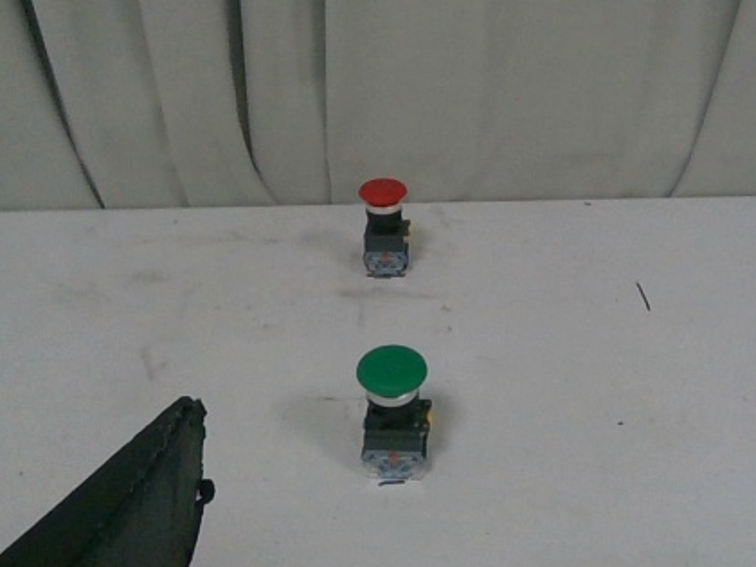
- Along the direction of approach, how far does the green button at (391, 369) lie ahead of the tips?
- 0.223 m.
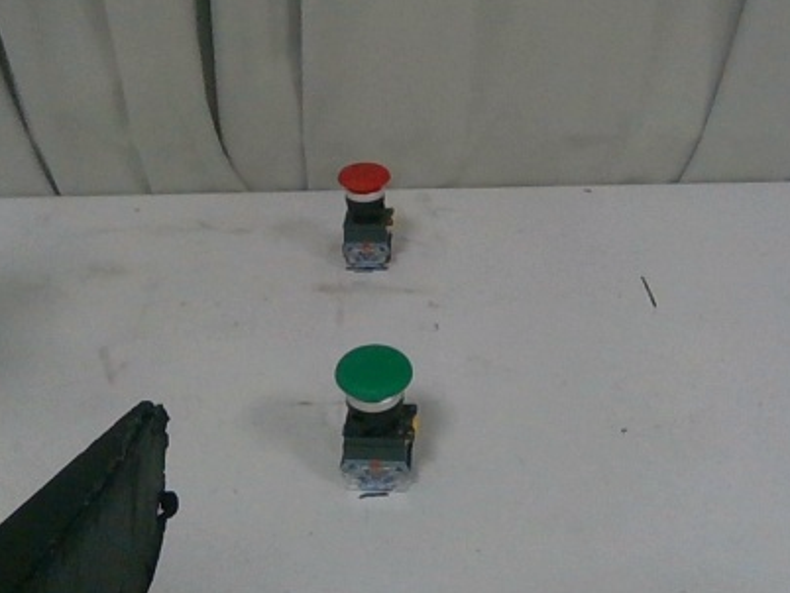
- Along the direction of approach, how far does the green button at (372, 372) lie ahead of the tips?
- 0.222 m.
